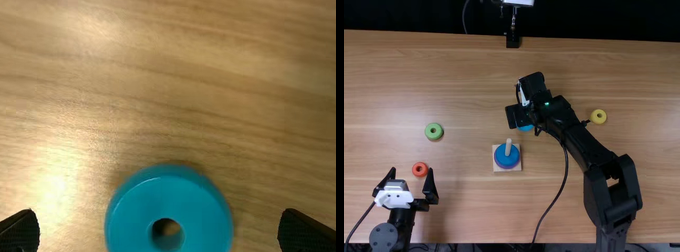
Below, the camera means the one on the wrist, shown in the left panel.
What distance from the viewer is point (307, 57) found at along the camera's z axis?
132 millimetres

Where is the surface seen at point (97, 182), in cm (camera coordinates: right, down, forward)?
(-3.9, 3.1, 13.5)

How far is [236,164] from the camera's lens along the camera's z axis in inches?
5.24

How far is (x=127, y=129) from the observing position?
134 millimetres

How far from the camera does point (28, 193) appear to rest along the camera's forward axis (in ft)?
0.445

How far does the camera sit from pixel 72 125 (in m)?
0.135

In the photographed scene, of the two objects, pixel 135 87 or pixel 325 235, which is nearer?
pixel 325 235

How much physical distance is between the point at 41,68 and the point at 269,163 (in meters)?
0.133

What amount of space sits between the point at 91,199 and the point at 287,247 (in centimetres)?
9.6

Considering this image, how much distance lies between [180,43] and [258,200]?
93 mm

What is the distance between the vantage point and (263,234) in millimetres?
133

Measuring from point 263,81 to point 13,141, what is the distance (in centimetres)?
14.0

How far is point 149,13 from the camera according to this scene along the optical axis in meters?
0.134

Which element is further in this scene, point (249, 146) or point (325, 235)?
point (249, 146)

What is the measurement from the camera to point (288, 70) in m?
0.132

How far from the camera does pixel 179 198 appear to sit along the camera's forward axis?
115mm

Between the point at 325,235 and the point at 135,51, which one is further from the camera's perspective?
the point at 135,51

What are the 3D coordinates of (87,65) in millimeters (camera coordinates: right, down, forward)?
(-44, -33, 135)

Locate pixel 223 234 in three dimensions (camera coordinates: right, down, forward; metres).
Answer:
(0.025, 0.050, 0.115)

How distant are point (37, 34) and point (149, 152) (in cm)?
9.0
